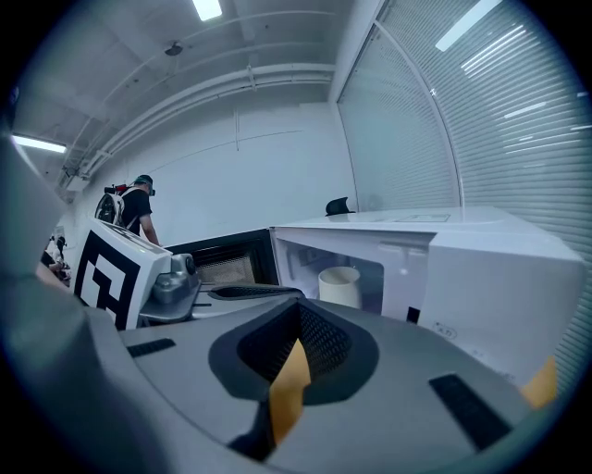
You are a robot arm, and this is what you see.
Estimate depth: the spot at pixel (371, 137). Report lengths in meters.
~1.03 m
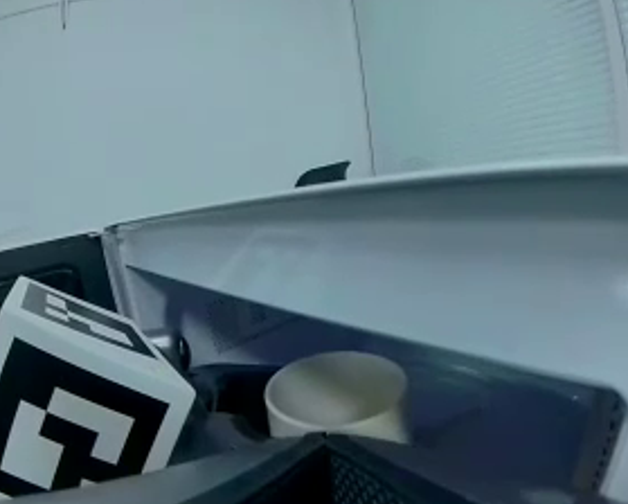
Estimate depth: the spot at pixel (12, 219). Report lengths in meters.
~1.32 m
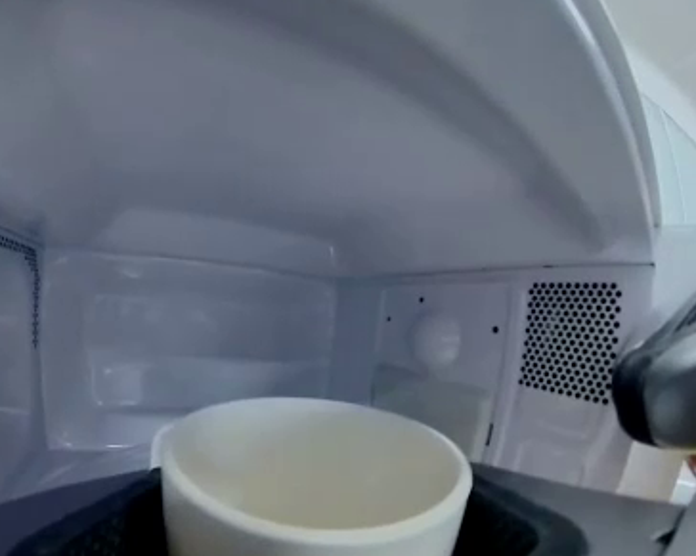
Estimate depth: the spot at pixel (291, 384). Report lengths in meters.
~0.28 m
